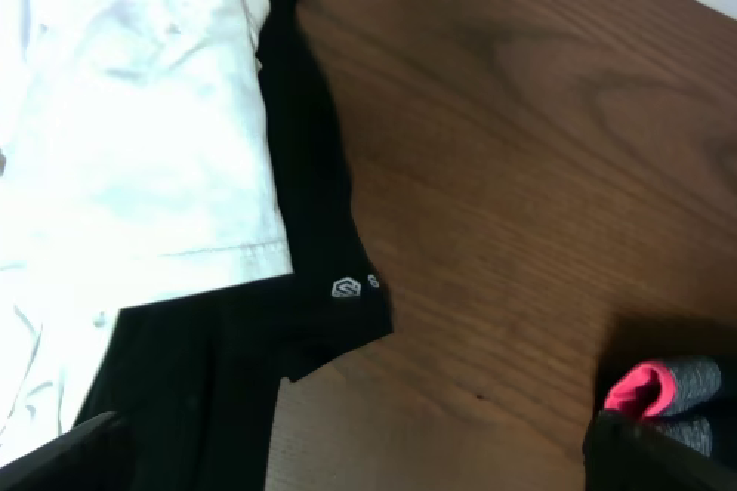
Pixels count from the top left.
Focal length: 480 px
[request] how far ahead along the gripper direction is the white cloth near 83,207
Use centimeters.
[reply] 18.7 centimeters
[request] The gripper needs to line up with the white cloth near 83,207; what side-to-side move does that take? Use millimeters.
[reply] left: 158 millimeters
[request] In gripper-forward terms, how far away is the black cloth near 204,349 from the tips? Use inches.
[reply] 6.4 inches
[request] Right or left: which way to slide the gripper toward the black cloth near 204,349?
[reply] left
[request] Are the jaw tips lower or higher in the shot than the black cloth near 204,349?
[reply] lower
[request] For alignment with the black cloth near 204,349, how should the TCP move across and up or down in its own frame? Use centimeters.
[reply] left: 9.3 centimeters, down: 9.7 centimeters
